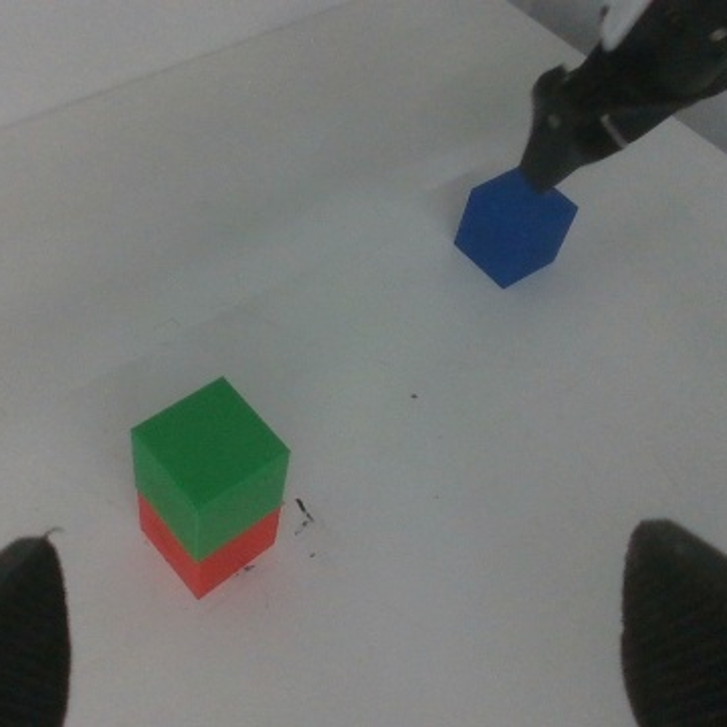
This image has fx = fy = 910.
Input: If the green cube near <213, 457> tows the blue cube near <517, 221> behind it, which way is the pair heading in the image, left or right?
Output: Left.
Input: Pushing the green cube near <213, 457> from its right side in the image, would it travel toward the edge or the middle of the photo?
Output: The edge.
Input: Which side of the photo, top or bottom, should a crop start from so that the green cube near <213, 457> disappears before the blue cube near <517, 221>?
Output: Bottom.
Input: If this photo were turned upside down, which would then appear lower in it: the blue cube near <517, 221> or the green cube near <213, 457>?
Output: The blue cube.
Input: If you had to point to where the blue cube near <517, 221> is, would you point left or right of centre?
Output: Right.
